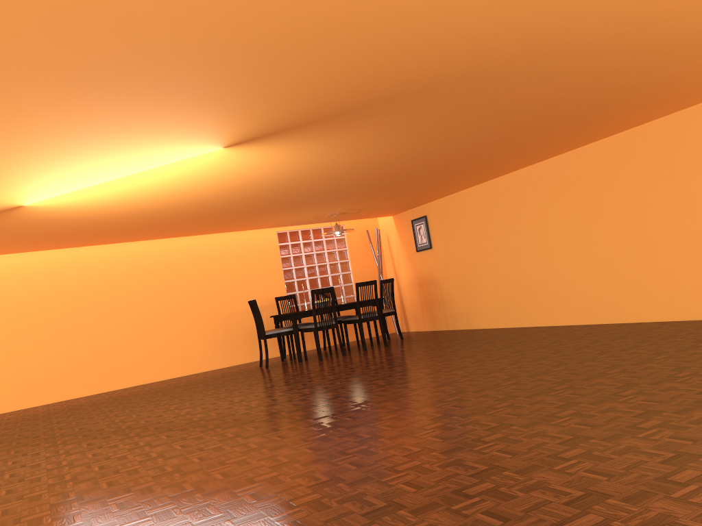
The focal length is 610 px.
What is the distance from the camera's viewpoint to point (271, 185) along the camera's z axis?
5261 millimetres

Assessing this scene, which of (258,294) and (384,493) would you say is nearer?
(384,493)

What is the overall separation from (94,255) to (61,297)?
0.62 m

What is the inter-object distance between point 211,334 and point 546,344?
449 cm

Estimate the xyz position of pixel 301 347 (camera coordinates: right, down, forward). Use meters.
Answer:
(-0.68, 1.18, 8.48)

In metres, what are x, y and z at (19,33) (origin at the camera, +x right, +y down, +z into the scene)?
(-1.11, -0.77, 2.03)

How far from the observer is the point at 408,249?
868 cm

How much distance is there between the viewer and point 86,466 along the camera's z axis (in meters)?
3.25

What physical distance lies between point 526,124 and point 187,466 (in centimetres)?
332

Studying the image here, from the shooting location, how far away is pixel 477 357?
4944mm

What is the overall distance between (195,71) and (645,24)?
212cm

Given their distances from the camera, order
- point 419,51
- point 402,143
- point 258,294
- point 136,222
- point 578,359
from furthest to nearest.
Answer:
point 258,294 → point 136,222 → point 402,143 → point 578,359 → point 419,51

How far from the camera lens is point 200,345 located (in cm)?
785

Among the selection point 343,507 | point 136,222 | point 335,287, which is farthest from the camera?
point 335,287

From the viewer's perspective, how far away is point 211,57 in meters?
2.47

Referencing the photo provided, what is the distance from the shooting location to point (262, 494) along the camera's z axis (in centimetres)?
224

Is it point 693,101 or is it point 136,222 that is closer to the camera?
point 693,101

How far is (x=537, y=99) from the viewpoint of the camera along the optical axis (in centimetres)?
390

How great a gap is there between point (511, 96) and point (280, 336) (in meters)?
4.24

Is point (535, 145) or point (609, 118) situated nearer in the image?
point (609, 118)

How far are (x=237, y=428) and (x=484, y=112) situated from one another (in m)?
2.54

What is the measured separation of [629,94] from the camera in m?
4.15

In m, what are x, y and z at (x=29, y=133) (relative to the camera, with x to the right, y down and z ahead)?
(-1.58, -0.64, 2.99)
